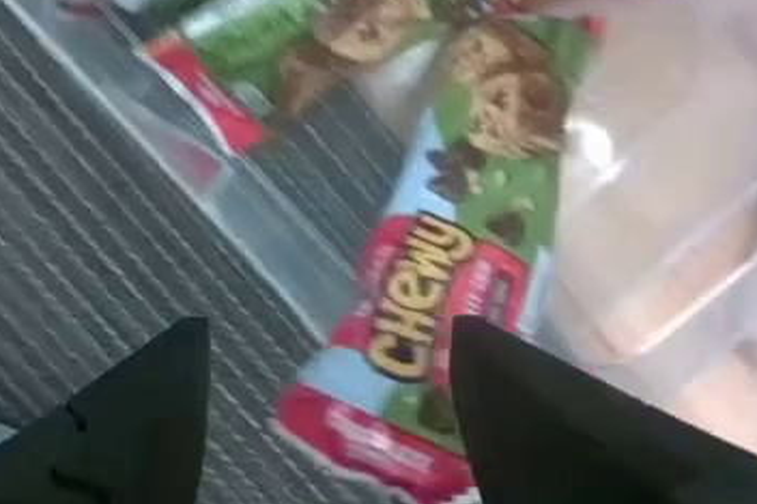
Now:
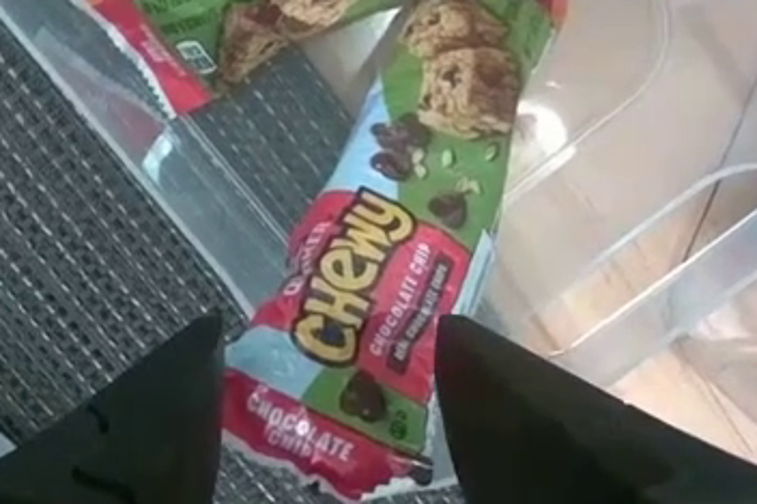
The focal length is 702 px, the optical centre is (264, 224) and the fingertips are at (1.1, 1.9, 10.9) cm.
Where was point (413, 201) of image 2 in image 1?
[470, 221]
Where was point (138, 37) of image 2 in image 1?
[196, 83]
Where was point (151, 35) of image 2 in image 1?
[208, 81]
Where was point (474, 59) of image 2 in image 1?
[519, 83]
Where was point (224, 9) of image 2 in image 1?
[277, 53]
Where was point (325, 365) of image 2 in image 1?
[399, 381]
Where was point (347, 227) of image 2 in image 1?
[409, 249]
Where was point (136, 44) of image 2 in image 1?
[194, 90]
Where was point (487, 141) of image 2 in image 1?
[538, 160]
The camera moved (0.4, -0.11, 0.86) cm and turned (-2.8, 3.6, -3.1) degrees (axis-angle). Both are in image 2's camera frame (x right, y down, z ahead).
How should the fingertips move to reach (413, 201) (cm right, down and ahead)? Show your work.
In image 1: (470, 221)
Lens distortion: small
Corrected for the turn = (470, 221) rotated by (2.8, -3.6, 3.1) degrees = (424, 197)
Disparity in x = 424 - 413 = 11 px
Pixels from centre = 424 - 264 = 160 px
Depth = (focal length × move right - pixels from centre × move ahead) / disparity = (702 × 0.4 - 160 × 0.86) / 11 = (280.8 - 137.6) / 11 = 143.2 / 11 = 13.0 cm
Right of the camera = (x - centre x) × depth / focal length = (413 - 264) × 13.0 / 702 = 2.8 cm
Down from the camera = (y - centre y) × depth / focal length = (201 - 224) × 13.0 / 702 = -0.4 cm
From the fingertips = (right, down, depth) - fingertips = (2.8, -0.4, 13.0) - (1.1, 1.9, 10.9) = (1.7, -2.3, 2.1) cm
Would closing now pinch that exact spot? no
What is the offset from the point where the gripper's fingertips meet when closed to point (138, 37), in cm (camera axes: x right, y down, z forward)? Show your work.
In image 1: (196, 83)
Lens distortion: small
Corrected for the turn = (196, 83) rotated by (2.8, -3.6, 3.1) degrees = (159, 41)
Disparity in x = 159 - 138 = 21 px
Pixels from centre = 159 - 264 = -105 px
Depth = (focal length × move right - pixels from centre × move ahead) / disparity = (702 × 0.4 - (-105) × 0.86) / 21 = (280.8 - (-90.3)) / 21 = 371.1 / 21 = 17.7 cm
Right of the camera = (x - centre x) × depth / focal length = (138 - 264) × 17.7 / 702 = -3.2 cm
Down from the camera = (y - centre y) × depth / focal length = (37 - 224) × 17.7 / 702 = -4.7 cm
From the fingertips = (right, down, depth) - fingertips = (-3.2, -4.7, 17.7) - (1.1, 1.9, 10.9) = (-4.3, -6.6, 6.8) cm
Would closing now pinch that exact spot? no
